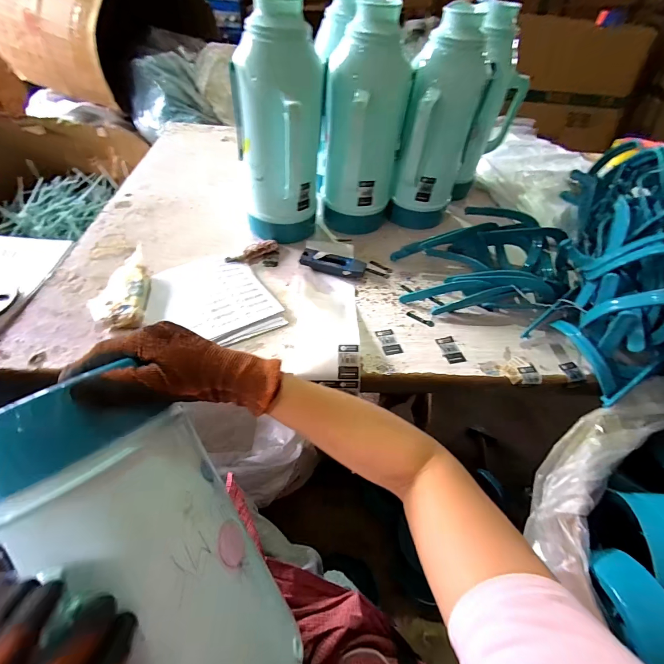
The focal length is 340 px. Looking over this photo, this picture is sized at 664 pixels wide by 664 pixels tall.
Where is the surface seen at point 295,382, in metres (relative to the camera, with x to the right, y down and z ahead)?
(-0.032, 0.043, 0.293)

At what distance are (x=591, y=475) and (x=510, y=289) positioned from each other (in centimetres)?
31.2

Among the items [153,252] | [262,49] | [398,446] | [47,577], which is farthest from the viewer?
[153,252]

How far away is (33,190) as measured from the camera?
1042 millimetres

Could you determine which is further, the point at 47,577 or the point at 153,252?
the point at 153,252

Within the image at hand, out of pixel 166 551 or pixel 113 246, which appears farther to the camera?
pixel 113 246

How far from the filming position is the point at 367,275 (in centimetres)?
69.9

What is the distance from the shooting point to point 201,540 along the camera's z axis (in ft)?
0.845

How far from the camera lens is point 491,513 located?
25.9cm

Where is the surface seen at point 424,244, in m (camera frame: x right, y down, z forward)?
(0.188, -0.178, 0.686)

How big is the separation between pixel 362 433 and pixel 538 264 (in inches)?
24.77

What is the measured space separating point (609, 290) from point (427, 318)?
0.268 meters

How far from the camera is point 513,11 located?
68.3cm

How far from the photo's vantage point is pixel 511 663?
162 millimetres

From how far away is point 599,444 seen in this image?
48.7cm

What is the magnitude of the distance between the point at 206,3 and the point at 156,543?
80.56 inches

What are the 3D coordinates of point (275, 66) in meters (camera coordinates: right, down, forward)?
(-0.087, -0.412, 0.525)

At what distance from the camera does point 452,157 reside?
0.727 m

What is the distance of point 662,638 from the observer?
36.4 centimetres

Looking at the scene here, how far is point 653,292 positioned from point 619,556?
0.358 metres

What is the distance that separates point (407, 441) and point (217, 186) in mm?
838

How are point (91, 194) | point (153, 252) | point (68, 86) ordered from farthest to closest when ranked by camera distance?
1. point (68, 86)
2. point (91, 194)
3. point (153, 252)

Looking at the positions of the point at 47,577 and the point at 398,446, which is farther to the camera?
the point at 398,446
